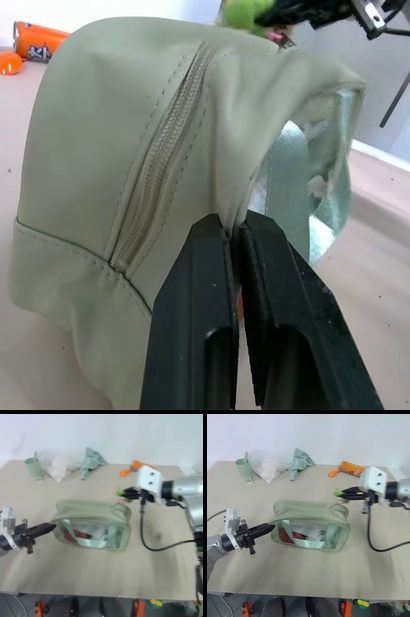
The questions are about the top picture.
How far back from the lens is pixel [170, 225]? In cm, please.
11.4 cm
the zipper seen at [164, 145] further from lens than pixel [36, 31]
no
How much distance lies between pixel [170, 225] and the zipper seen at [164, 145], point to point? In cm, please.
2.7 cm
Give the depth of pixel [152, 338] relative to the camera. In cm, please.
6.1 cm
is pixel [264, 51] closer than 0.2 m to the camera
yes
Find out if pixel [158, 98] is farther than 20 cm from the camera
no
